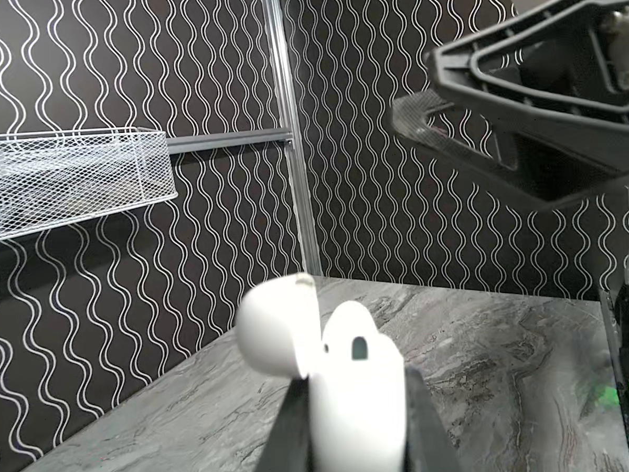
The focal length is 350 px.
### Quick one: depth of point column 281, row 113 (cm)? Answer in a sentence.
Point column 281, row 113 has a depth from the camera of 100.8 centimetres.

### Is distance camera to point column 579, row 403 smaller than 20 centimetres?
no

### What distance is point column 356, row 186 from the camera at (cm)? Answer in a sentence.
Measured from the camera, point column 356, row 186 is 94.7 centimetres away.

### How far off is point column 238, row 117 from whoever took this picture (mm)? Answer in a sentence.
In this image, the depth of point column 238, row 117 is roughly 903 millimetres.

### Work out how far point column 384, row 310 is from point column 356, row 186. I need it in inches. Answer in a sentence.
The 3D distance between point column 384, row 310 and point column 356, row 186 comes to 13.0 inches.

